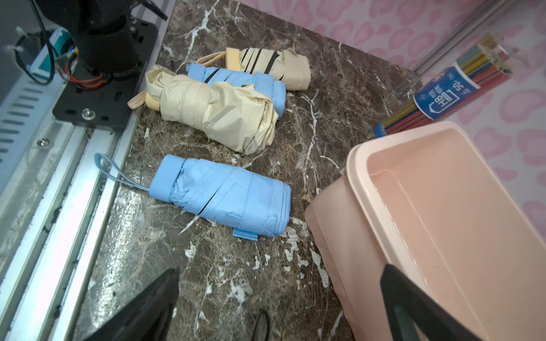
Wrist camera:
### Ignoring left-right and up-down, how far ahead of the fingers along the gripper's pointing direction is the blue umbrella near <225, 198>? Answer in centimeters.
12.3 centimeters

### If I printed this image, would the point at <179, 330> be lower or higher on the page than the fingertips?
Lower

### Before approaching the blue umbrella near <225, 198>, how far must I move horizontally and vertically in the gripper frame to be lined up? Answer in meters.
Left 0.059 meters / down 0.037 meters

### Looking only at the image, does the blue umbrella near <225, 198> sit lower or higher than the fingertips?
Higher

